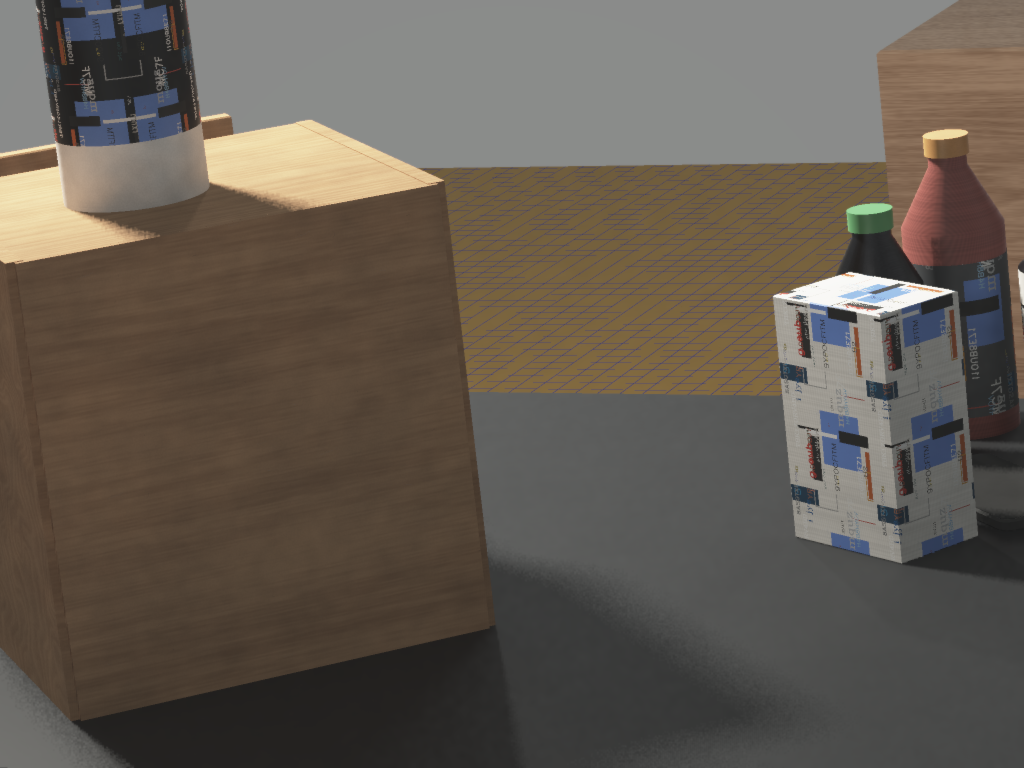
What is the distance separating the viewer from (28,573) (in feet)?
8.00

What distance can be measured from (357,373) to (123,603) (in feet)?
0.63

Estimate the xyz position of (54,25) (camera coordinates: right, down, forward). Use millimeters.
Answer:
(-268, -210, 2424)

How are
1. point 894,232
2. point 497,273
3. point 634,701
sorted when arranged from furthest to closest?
1. point 497,273
2. point 894,232
3. point 634,701

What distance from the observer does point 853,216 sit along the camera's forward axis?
8.825ft

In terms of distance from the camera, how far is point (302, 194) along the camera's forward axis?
243.2cm

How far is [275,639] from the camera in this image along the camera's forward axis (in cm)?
244.0

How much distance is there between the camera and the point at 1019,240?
513.5 cm

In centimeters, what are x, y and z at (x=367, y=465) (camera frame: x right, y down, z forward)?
(-8.5, 4.8, 243.9)

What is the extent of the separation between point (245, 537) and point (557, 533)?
0.30 meters

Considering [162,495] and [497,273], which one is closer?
[162,495]

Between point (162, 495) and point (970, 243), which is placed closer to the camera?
point (162, 495)

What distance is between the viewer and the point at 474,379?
20.889 feet

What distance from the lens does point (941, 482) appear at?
2533 mm

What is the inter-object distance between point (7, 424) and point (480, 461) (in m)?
0.51

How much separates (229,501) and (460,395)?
15.3 centimetres

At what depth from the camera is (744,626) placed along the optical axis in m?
2.44
